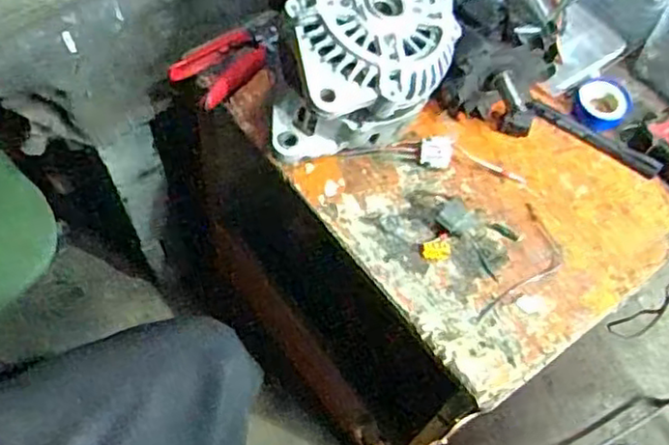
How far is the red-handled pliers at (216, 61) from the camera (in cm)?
64.8
